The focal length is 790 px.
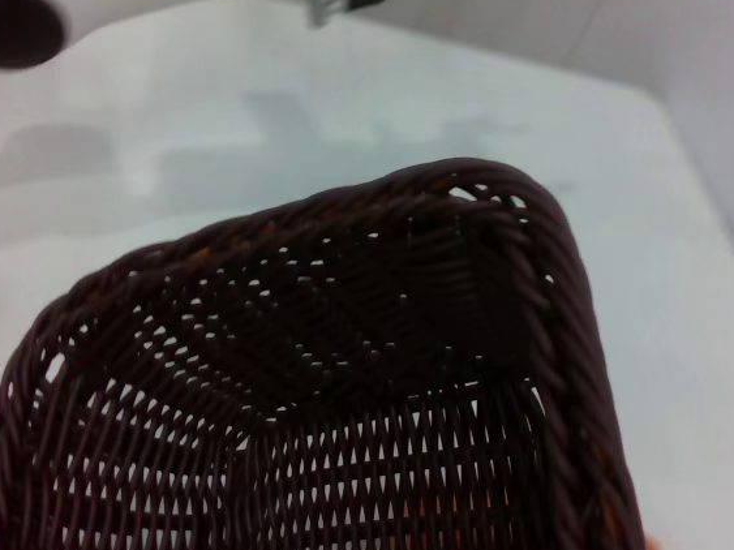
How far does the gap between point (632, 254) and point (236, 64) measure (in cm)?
37.7

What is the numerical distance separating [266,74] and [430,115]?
152 millimetres

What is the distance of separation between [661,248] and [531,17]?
1.159 feet

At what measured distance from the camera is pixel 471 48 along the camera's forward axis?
32.77 inches

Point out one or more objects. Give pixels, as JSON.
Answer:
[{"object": "black basket", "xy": [359, 409]}]

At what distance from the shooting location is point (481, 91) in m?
0.78

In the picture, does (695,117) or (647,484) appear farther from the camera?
(695,117)

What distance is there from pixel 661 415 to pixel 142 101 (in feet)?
1.49

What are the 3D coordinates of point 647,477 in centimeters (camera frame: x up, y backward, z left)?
(-12.7, -49.3, -17.6)

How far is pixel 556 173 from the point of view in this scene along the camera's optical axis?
0.71m

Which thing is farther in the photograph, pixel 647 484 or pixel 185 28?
pixel 185 28

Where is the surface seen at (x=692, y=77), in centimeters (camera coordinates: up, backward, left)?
(19.9, -79.2, -32.8)

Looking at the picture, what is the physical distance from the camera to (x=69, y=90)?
0.62 m

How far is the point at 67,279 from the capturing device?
50.3 cm

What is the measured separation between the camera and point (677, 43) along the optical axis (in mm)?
817

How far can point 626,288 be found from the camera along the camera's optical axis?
614 mm

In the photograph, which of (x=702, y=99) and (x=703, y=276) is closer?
(x=703, y=276)

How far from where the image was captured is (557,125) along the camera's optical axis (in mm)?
769
